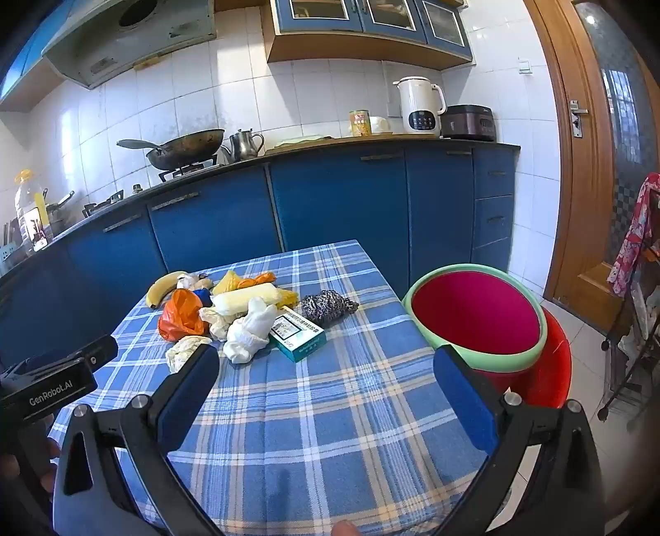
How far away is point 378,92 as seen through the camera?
1.12m

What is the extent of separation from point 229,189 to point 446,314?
0.64 meters

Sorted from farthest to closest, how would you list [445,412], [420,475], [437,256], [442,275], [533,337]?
1. [437,256]
2. [442,275]
3. [533,337]
4. [445,412]
5. [420,475]

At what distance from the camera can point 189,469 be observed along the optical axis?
0.495 feet

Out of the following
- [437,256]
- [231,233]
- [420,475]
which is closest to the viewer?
[420,475]

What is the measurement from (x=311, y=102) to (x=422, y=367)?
1.27 meters

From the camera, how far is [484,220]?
1.03 m

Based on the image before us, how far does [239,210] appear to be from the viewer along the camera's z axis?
688 millimetres

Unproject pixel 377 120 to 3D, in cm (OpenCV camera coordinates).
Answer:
(21.5, -67.6, 95.8)

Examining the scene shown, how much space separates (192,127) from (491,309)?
1.32 meters

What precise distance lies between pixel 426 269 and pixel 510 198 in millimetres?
672

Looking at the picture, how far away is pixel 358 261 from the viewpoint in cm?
50.2

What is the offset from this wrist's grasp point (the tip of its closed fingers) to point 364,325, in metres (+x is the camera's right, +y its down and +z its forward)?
(0.045, 0.031, 0.191)

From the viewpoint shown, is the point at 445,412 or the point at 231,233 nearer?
the point at 445,412

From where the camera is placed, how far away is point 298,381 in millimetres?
250

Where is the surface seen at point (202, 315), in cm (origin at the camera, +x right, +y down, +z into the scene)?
(-16.7, 5.6, 30.4)

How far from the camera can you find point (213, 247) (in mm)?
702

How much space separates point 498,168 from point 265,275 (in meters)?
1.19

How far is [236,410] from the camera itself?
0.718ft

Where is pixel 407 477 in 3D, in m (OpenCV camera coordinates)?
(0.060, 0.154, 0.138)

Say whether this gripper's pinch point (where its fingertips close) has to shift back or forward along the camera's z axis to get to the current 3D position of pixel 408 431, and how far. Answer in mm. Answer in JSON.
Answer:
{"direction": "forward", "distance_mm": 47}

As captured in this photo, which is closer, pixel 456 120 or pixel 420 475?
pixel 420 475

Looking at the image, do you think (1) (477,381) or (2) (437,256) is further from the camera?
(2) (437,256)

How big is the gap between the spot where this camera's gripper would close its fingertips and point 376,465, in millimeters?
122

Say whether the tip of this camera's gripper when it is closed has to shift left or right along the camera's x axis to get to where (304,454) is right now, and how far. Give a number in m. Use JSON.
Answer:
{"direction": "left", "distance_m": 0.021}

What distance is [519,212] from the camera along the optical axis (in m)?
1.08

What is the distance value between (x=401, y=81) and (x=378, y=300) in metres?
1.04
